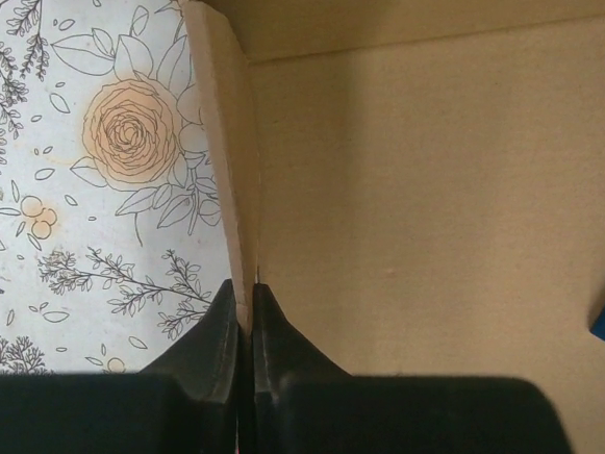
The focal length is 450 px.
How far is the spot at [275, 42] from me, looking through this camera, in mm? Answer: 147mm
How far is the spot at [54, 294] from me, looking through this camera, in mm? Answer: 170mm
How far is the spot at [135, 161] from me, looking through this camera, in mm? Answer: 163mm
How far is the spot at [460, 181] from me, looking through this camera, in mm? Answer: 155mm
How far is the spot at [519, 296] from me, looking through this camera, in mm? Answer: 159mm
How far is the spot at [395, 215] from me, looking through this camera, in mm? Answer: 157mm
